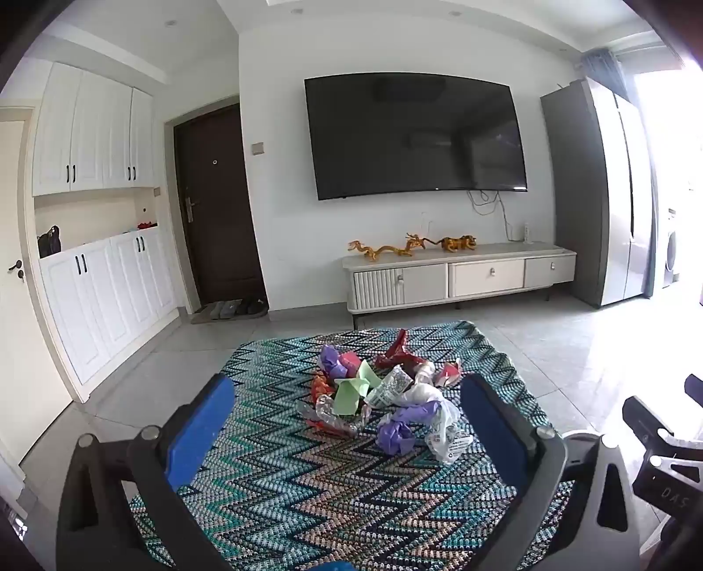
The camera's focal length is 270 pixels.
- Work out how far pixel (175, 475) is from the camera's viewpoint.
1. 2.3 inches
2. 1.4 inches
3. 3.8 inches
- 1
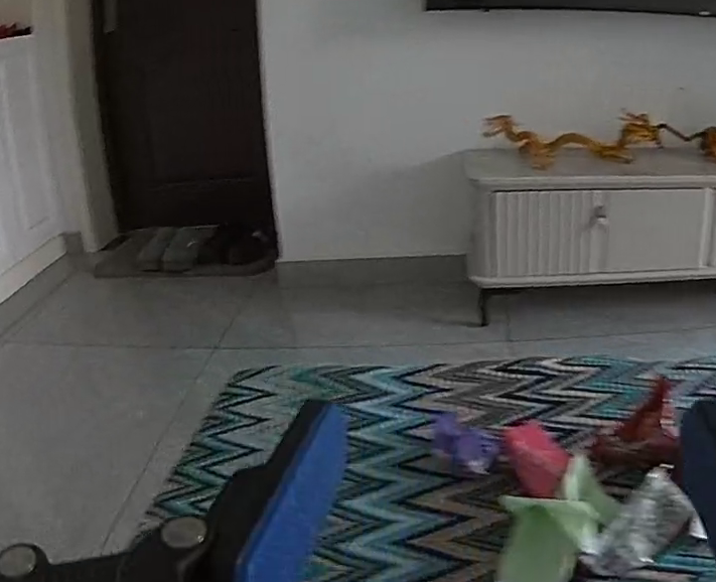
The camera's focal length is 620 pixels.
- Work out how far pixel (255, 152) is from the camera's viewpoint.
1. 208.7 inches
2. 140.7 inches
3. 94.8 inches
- 3
